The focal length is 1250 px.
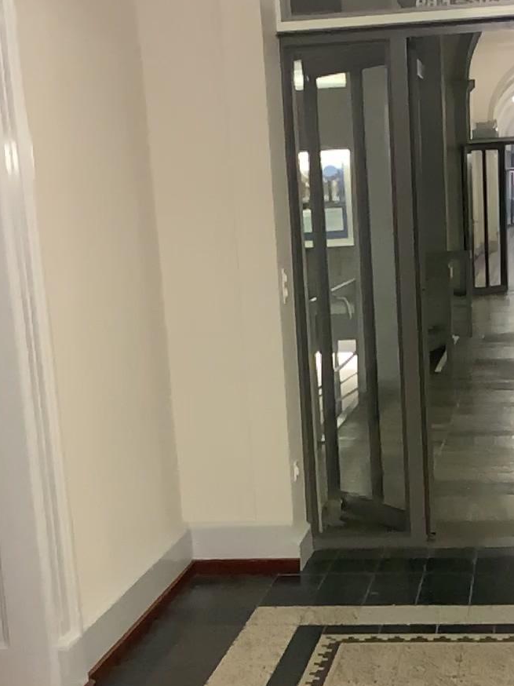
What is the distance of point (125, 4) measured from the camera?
485 centimetres

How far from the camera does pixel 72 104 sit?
4198 millimetres

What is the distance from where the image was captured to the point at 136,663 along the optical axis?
4127 millimetres

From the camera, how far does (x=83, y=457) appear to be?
4153mm

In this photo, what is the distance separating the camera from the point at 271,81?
494 cm

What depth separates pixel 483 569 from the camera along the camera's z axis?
15.6 feet

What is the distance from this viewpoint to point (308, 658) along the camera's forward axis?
406 centimetres

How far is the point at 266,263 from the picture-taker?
499 centimetres

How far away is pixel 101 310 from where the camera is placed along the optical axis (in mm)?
4440
